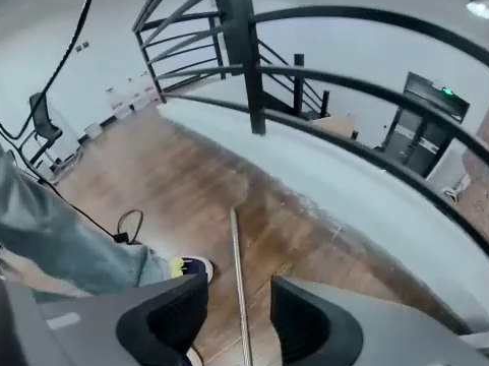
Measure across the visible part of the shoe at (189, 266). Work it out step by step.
Physical span ≈ 12.1 cm
Opposite edges: (170, 264), (213, 270)
Apparent span = sqrt((213 - 170)^2 + (270 - 264)^2) = 43 px
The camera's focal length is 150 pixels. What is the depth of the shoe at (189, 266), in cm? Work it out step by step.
Distance from the camera = focal length * physical span / apparent span = 150 * 12.1 / 43 = 42.2 cm
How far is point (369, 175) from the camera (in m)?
0.450
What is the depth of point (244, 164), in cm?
70.5
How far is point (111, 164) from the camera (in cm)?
87.5
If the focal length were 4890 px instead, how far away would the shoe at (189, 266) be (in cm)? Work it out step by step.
Distance from the camera = focal length * physical span / apparent span = 4890 * 12.1 / 43 = 1376.0 cm
